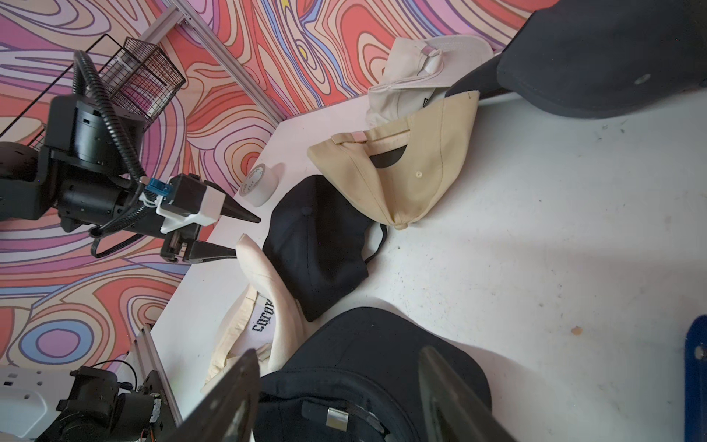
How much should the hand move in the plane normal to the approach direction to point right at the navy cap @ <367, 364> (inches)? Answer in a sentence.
To center the navy cap @ <367, 364> on the tool axis, the gripper moves 0.9 inches right and 5.3 inches down.
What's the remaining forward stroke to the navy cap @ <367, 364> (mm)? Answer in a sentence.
The along-axis distance from the fingertips to the navy cap @ <367, 364> works out to 94 millimetres.
